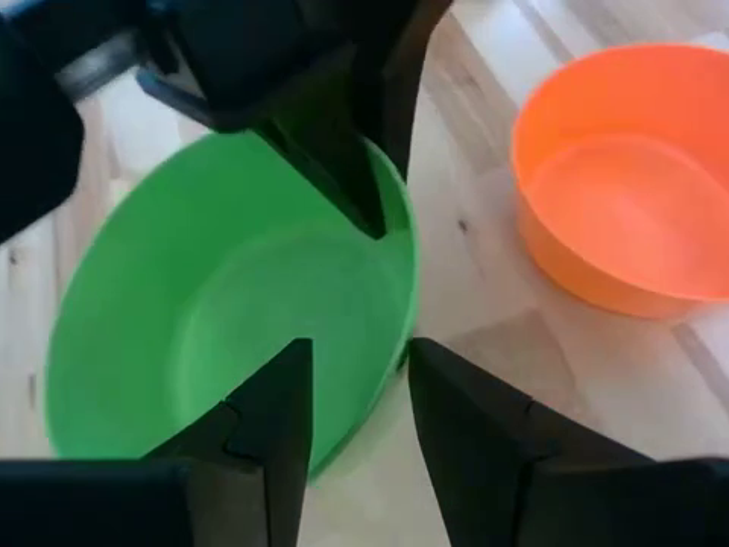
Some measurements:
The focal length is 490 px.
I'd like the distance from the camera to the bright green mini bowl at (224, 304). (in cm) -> About 18 cm
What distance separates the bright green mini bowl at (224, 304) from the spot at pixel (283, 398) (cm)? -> About 11 cm
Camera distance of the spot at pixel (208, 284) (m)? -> About 0.18 m
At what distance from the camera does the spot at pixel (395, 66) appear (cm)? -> About 12 cm
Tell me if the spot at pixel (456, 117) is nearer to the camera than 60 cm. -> Yes
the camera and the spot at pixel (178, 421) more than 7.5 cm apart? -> Yes
